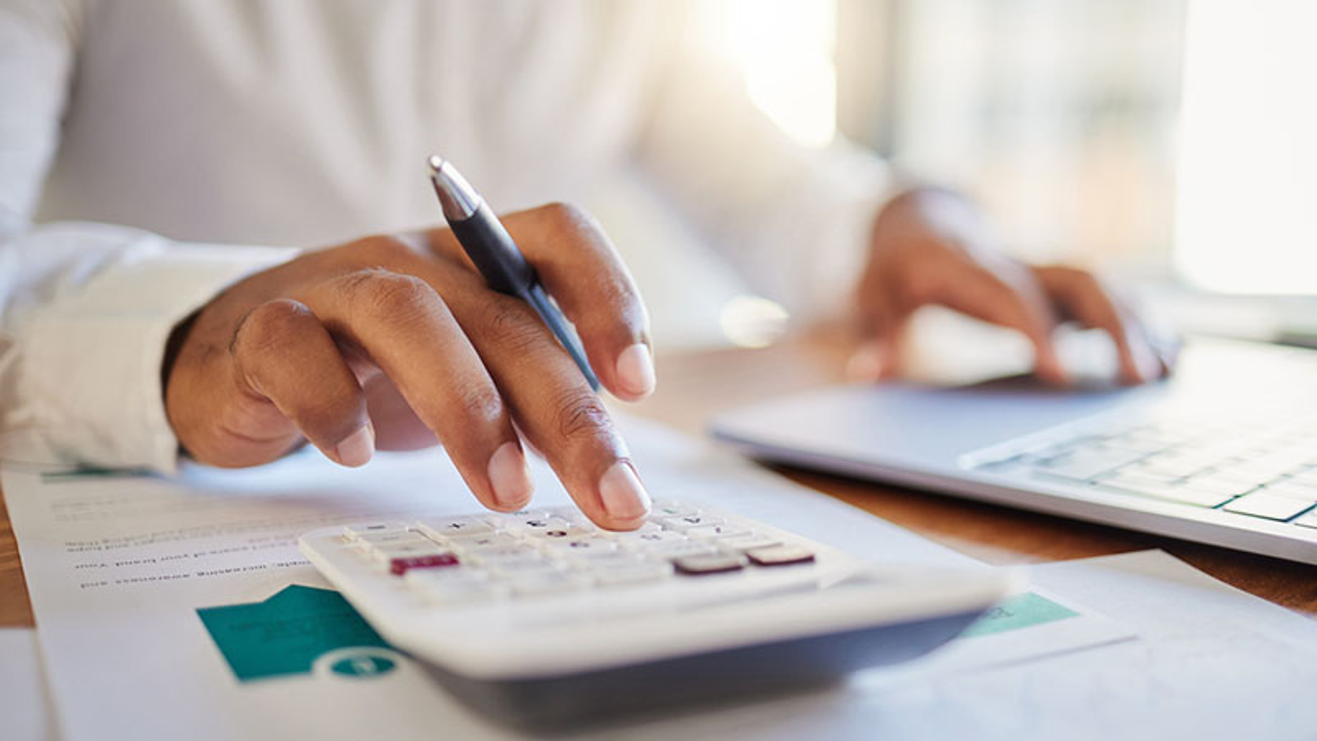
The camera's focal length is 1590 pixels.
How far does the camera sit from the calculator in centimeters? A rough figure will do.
32 cm.
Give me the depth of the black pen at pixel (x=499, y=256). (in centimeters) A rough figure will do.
44 cm.
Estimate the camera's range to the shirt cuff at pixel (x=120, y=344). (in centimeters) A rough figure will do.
49 cm.
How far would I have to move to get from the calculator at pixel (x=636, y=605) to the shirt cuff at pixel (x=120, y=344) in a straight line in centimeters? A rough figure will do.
24 cm.
